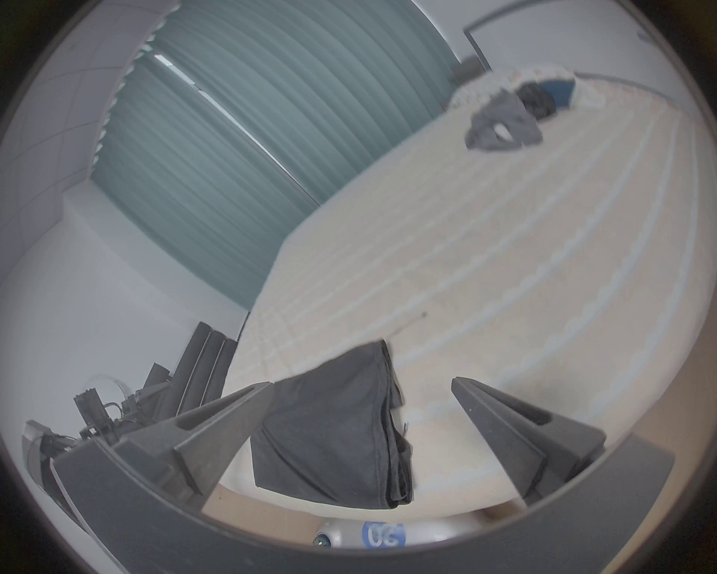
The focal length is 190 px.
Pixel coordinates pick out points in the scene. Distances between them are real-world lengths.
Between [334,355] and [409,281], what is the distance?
18.5 centimetres

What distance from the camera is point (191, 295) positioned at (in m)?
1.773

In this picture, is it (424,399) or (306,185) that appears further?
(306,185)

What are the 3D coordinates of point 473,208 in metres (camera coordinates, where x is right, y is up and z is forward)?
(0.218, 0.150, 0.318)

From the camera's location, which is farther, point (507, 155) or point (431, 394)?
point (507, 155)

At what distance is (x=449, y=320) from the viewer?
0.779 feet

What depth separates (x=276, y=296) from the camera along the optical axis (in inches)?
28.78

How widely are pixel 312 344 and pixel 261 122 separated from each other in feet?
5.440

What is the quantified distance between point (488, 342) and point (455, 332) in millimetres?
42

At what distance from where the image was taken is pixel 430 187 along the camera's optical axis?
18.22 inches

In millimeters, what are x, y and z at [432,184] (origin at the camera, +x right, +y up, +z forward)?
(201, 280, 467)

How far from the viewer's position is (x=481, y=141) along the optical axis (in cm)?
39.8

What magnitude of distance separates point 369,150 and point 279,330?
4.873 ft

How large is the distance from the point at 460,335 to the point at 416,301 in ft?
0.294

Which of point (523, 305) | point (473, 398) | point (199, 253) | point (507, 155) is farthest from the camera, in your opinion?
point (199, 253)

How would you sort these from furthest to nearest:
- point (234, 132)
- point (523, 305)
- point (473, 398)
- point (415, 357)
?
1. point (234, 132)
2. point (415, 357)
3. point (523, 305)
4. point (473, 398)

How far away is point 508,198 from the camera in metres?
0.271

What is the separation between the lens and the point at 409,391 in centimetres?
21.5

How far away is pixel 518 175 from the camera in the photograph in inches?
11.03

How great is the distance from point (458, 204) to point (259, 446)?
2.032 feet

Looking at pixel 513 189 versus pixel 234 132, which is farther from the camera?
pixel 234 132

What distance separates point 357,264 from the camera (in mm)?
466

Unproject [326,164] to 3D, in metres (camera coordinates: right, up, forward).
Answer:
(-0.254, 0.982, 1.381)
